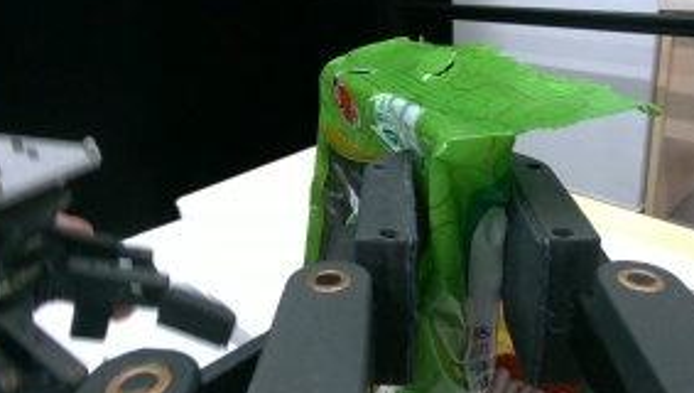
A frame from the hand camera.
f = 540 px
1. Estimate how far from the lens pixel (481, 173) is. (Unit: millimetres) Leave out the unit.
90
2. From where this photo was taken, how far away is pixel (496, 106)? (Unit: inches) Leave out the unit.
4.0
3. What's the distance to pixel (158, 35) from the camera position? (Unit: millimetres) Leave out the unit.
1364
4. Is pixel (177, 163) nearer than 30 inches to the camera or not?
No.
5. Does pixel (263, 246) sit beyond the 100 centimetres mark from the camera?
No.
